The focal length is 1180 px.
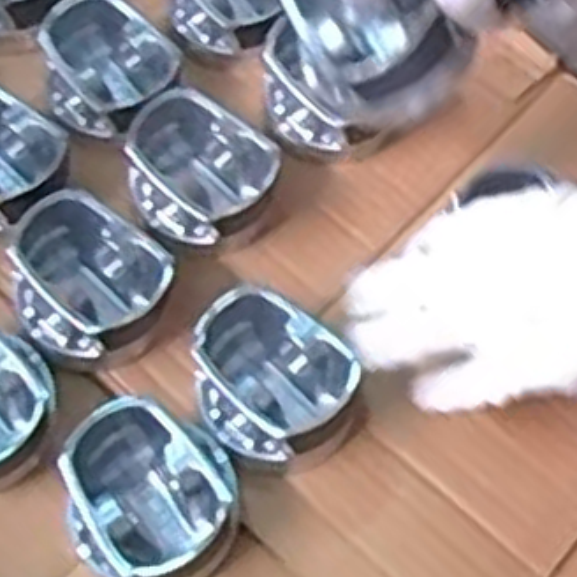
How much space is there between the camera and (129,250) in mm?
567

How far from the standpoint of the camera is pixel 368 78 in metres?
0.456

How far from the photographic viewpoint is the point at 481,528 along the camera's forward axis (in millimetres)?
553

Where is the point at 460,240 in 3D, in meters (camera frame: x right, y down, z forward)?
(0.069, -0.020, 0.473)

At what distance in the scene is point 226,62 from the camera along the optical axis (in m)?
0.653

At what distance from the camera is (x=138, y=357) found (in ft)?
1.904

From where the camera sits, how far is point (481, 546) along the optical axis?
21.63 inches

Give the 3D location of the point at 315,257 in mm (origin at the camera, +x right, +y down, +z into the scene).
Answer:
(14, -16, 615)

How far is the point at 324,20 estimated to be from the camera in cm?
47.5

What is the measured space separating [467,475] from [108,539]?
0.169m

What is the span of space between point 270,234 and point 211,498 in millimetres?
152

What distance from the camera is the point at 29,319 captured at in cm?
56.2

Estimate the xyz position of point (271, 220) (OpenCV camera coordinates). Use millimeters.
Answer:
(-9, -36, 618)

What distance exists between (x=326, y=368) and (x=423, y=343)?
9.0 cm

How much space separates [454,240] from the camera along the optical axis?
47.5 cm
